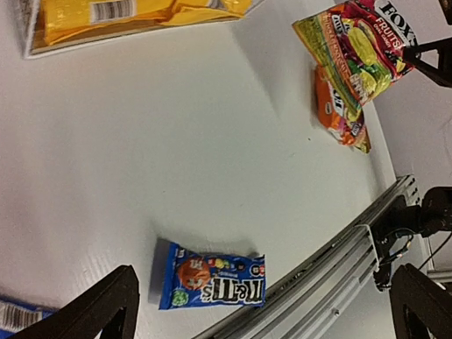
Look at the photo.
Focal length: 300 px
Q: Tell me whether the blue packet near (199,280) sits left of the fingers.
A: Yes
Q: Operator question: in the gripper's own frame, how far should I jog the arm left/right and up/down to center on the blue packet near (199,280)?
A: Left: 6.2 cm / down: 14.5 cm
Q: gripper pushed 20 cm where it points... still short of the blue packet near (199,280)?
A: No
